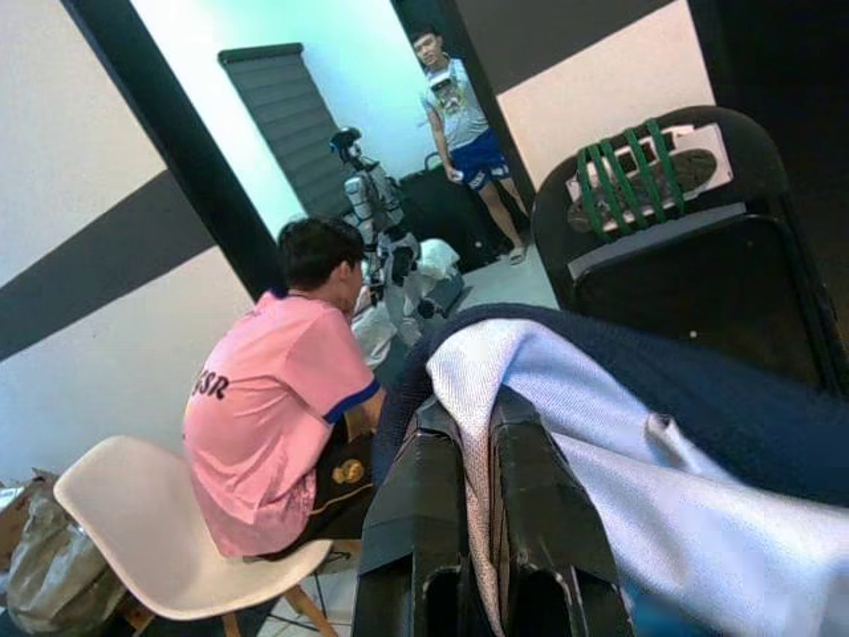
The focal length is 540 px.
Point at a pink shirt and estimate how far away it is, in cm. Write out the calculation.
Position in the image: (284, 374)
Edges: (210, 527), (329, 305)
Apparent span = √((329 - 210)² + (527 - 305)²) = 252 px
True span ≈ 48.5 cm
Distance from the camera = focal length · true span / apparent span = 540 · 48.5 / 252 = 103.9 cm
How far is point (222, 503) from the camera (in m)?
1.00
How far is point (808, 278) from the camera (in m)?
0.86
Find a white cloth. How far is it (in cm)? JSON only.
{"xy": [750, 560], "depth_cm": 8.3}
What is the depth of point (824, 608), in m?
0.09
